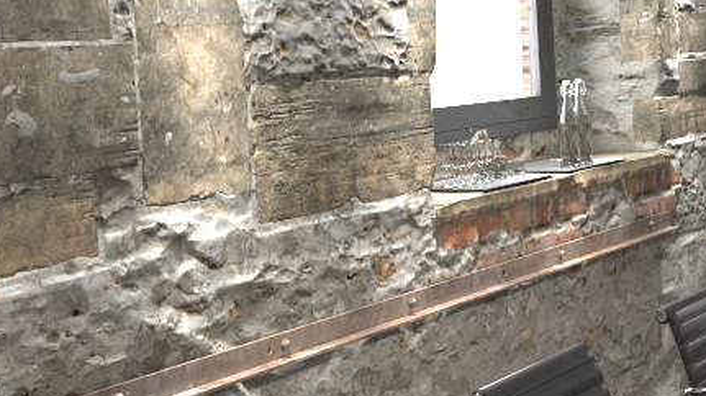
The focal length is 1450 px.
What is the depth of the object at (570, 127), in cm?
505.3
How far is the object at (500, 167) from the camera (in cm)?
473.2
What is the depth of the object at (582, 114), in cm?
513.3
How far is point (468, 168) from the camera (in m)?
4.489
